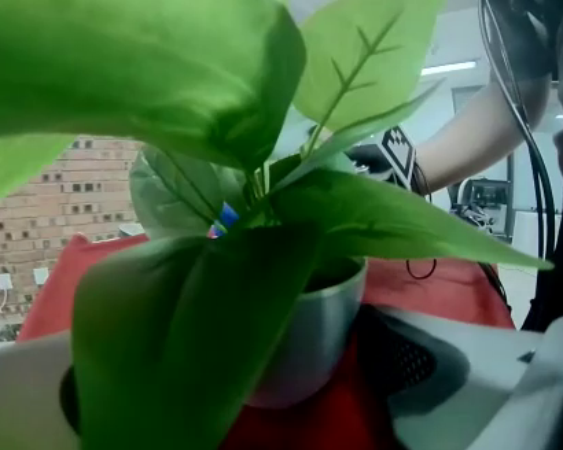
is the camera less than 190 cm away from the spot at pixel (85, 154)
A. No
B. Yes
B

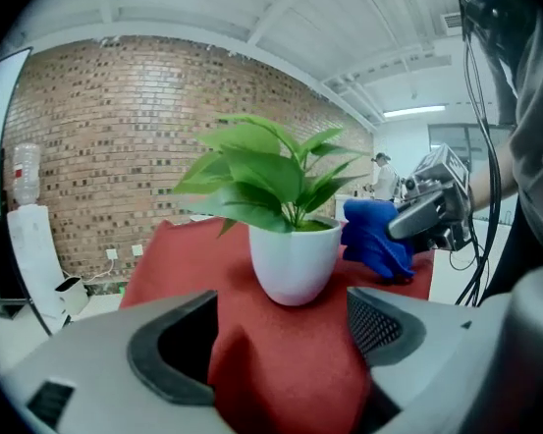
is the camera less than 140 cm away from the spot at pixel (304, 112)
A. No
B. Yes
A

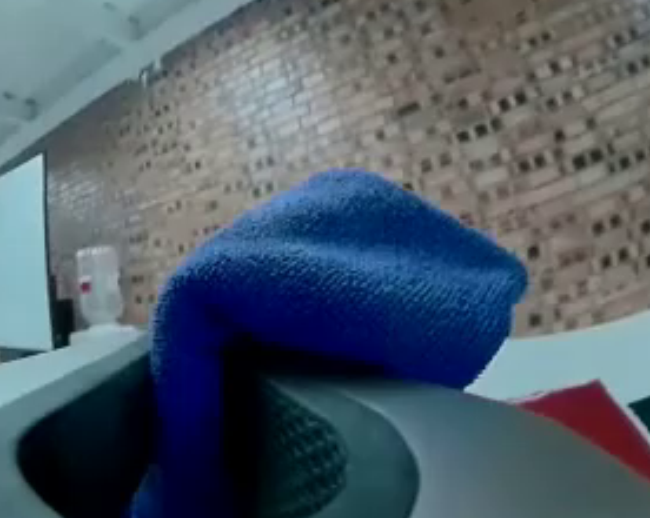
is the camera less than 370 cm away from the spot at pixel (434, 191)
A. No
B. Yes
B

